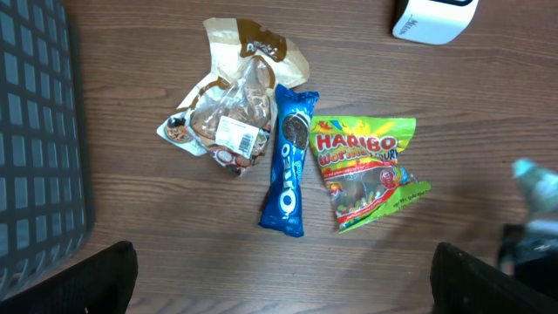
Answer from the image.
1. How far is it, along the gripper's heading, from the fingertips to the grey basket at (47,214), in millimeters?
149 mm
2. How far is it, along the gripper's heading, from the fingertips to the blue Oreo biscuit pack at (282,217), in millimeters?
217 mm
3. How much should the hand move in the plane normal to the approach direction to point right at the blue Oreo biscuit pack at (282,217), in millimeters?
3 mm right, 152 mm down
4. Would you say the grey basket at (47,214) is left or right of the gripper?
left
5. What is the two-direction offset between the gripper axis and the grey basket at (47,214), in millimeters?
225 mm left, 96 mm down
